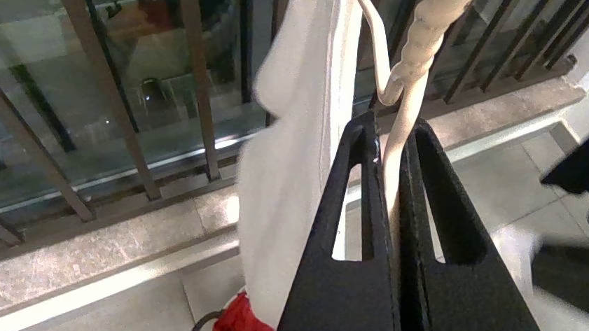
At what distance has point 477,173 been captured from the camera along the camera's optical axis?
146.1 cm

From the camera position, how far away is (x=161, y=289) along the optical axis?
48.01 inches

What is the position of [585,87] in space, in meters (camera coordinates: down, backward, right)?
(-0.246, -1.337, 0.926)

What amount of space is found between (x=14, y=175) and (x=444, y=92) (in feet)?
3.220

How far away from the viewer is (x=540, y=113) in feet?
4.230

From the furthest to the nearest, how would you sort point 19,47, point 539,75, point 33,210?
point 539,75 > point 33,210 > point 19,47

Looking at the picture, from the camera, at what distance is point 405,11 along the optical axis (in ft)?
2.732

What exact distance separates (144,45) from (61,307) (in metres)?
0.720

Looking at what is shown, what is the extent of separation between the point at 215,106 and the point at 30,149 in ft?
1.020

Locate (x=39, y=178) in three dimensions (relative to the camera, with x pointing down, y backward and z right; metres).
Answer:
(0.022, -0.887, -0.464)

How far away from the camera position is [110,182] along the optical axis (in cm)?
97.7

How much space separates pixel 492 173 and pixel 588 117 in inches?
14.13

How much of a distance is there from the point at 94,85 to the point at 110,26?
0.390ft

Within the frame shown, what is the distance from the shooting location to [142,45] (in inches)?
27.35

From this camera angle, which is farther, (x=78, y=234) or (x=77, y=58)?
(x=78, y=234)

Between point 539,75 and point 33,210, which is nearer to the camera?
point 33,210

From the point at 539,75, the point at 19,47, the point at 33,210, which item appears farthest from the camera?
the point at 539,75

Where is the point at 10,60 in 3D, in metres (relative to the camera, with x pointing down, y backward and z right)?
(-0.139, -0.632, -0.371)

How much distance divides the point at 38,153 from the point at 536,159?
1.458 metres

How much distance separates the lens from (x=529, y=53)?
118.2cm

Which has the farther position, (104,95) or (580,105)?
(580,105)

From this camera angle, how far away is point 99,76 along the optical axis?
69.7 cm

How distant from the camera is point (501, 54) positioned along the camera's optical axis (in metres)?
1.125
